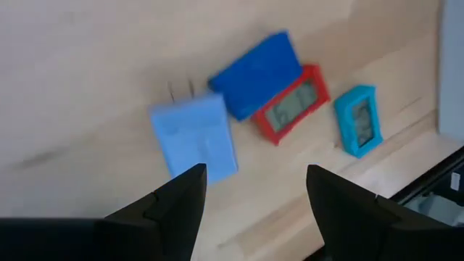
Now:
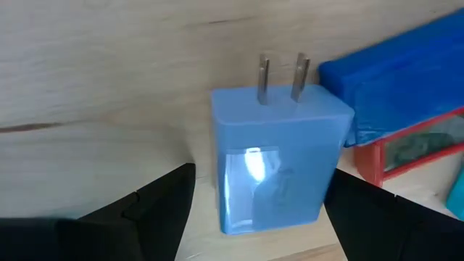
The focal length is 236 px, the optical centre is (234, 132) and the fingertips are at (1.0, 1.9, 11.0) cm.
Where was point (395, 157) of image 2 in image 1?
[279, 122]
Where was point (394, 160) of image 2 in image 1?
[279, 124]
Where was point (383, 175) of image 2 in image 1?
[277, 134]
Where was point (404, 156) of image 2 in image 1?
[283, 120]
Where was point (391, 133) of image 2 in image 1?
[261, 107]
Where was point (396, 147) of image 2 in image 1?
[276, 115]
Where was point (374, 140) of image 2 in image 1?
[251, 111]
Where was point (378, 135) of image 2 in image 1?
[252, 108]
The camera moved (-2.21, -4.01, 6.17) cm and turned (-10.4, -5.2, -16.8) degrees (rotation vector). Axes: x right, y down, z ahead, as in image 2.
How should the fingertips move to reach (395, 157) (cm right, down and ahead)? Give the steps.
Match in image 1: (279, 122)
Lens distortion: small
With the camera's turn undone = (279, 122) rotated by (10.4, 5.2, 16.8) degrees = (310, 96)
Disparity in x = 310 − 395 = -85 px
Pixels from centre = 310 − 234 = 76 px
Depth = (focal length × move right − pixels from centre × move ahead) / disparity = (236 × (-2.21) − 76 × 6.17) / (-85) = (-521.56 − 468.92) / (-85) = -990.48 / (-85) = 11.7 cm
Right of the camera = (x − centre x) × depth / focal length = (395 − 234) × 11.7 / 236 = 8.0 cm
Down from the camera = (y − centre y) × depth / focal length = (157 − 132) × 11.7 / 236 = 1.2 cm
Offset = (right, down, depth) − fingertips = (8.0, 1.2, 11.7) − (1.0, 1.9, 11.0) = (7.0, -0.7, 0.7) cm
Between the fingers? no
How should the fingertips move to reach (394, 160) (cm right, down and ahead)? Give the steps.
Match in image 1: (279, 124)
Lens distortion: small
With the camera's turn undone = (279, 124) rotated by (10.4, 5.2, 16.8) degrees = (309, 98)
Disparity in x = 309 − 394 = -85 px
Pixels from centre = 309 − 234 = 75 px
Depth = (focal length × move right − pixels from centre × move ahead) / disparity = (236 × (-2.21) − 75 × 6.17) / (-85) = (-521.56 − 462.75) / (-85) = -984.31 / (-85) = 11.6 cm
Right of the camera = (x − centre x) × depth / focal length = (394 − 234) × 11.6 / 236 = 7.9 cm
Down from the camera = (y − centre y) × depth / focal length = (160 − 132) × 11.6 / 236 = 1.4 cm
Offset = (right, down, depth) − fingertips = (7.9, 1.4, 11.6) − (1.0, 1.9, 11.0) = (6.9, -0.5, 0.6) cm
Between the fingers? no
